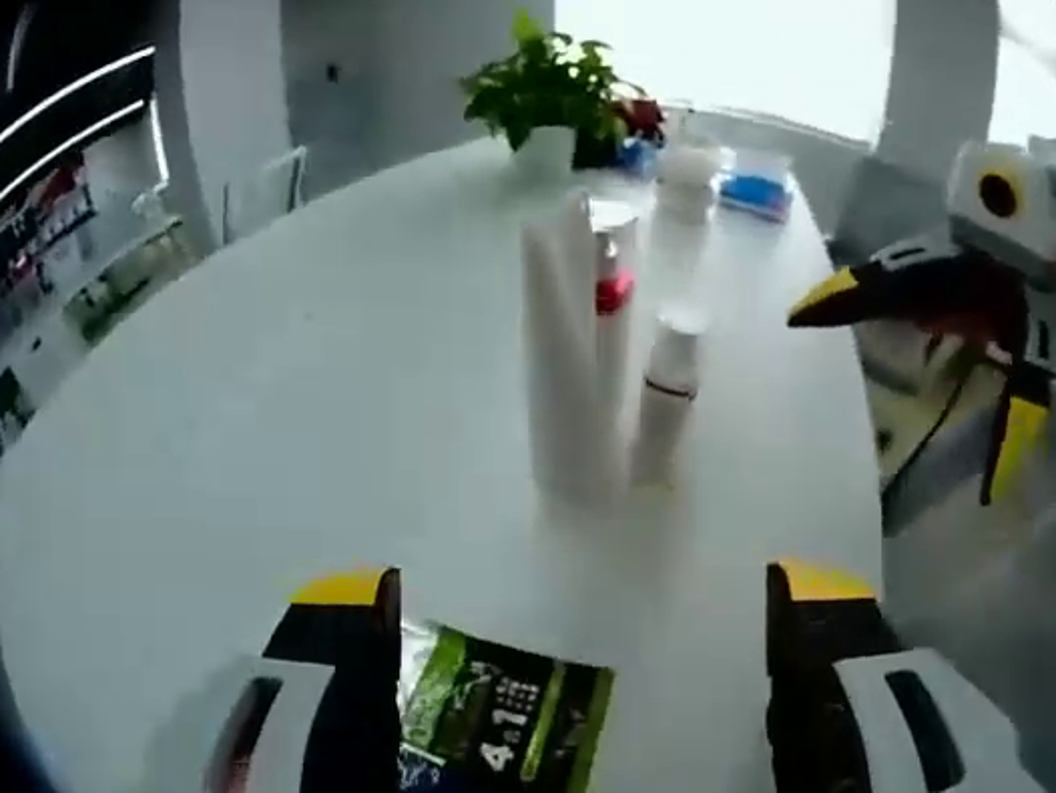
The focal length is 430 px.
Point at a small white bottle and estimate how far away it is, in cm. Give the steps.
Position in the image: (669, 392)
Edges: (641, 394), (690, 403)
Size in pixels = sqrt((690 - 641)^2 + (403 - 394)^2) = 50 px
True size: about 2.8 cm
Distance = focal length * true size / size in pixels = 430 * 2.8 / 50 = 24.1 cm
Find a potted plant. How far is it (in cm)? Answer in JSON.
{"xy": [553, 97], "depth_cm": 71.0}
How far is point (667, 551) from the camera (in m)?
0.24
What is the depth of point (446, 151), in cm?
125.0
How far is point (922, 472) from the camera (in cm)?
23.8
